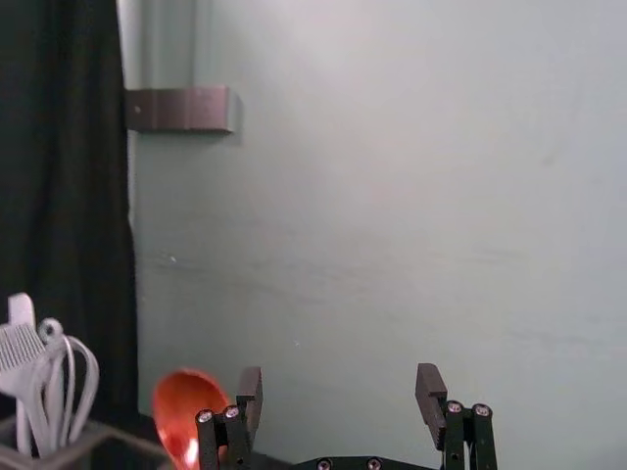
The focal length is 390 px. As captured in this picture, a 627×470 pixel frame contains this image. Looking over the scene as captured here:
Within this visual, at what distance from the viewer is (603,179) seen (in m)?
0.62

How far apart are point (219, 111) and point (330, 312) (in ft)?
1.54

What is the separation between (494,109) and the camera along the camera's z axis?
0.66 m

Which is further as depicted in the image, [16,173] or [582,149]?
[16,173]

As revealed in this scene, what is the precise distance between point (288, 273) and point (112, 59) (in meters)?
0.61

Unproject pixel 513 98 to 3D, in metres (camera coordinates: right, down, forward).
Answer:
(0.338, -0.232, 0.644)

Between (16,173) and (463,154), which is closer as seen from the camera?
(463,154)

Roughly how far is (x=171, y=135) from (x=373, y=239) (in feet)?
1.69

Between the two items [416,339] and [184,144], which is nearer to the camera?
[416,339]

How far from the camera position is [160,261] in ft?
3.05

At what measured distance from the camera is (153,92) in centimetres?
83.4

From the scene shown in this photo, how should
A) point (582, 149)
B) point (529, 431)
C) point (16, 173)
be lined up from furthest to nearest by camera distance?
point (16, 173) → point (529, 431) → point (582, 149)

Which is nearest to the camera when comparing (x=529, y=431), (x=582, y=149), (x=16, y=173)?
(x=582, y=149)

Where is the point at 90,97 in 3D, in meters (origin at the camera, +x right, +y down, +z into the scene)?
(-0.479, -0.299, 0.825)

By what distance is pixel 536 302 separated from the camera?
66.6cm

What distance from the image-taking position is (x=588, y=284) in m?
0.64

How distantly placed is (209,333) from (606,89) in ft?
2.93

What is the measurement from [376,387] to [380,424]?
3.10 inches

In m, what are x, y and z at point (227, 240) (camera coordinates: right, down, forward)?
(-0.189, 0.010, 0.860)

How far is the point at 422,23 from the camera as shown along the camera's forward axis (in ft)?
2.21

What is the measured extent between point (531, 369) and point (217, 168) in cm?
73.0

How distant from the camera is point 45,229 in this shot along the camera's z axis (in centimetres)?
81.3

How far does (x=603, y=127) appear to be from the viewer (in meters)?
0.61
